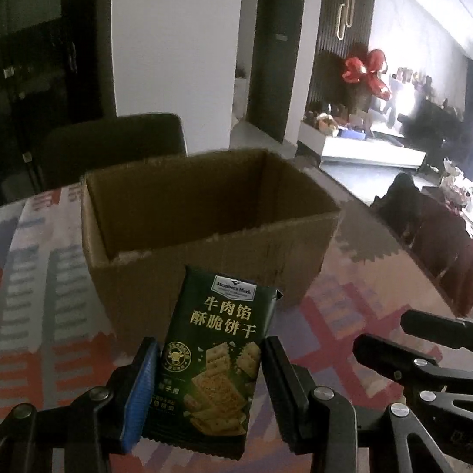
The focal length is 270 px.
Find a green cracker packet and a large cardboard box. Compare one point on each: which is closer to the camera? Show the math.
Green cracker packet: pixel (207, 371), depth ≈ 10.9 cm
Large cardboard box: pixel (243, 214), depth ≈ 37.7 cm
Compare the depths: 10.9 < 37.7
Closer to the camera: green cracker packet
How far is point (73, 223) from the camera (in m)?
0.436
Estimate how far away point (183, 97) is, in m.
1.097
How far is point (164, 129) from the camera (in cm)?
57.7
